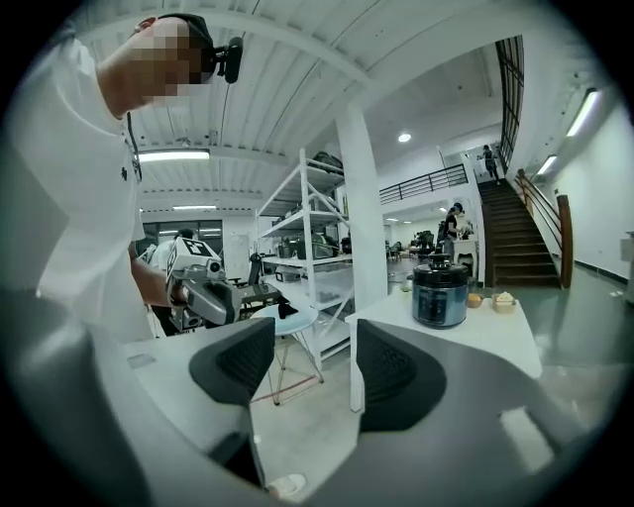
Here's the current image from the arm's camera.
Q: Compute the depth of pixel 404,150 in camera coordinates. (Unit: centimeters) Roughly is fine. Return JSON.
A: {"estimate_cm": 549}
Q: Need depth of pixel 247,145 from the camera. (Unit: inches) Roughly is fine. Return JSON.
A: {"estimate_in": 82}
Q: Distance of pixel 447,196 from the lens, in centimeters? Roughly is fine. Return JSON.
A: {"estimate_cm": 458}
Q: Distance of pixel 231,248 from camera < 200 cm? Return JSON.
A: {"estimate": false}
